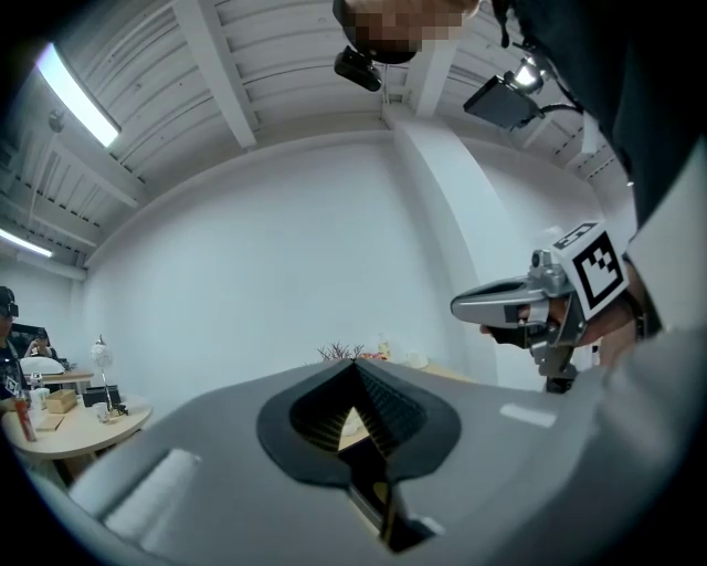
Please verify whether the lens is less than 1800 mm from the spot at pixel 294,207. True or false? true
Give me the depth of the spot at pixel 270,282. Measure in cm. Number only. 95.5
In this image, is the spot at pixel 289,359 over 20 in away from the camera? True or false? true
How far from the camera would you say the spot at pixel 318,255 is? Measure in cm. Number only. 100.5
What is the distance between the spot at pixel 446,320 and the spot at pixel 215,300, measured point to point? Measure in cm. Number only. 152.8
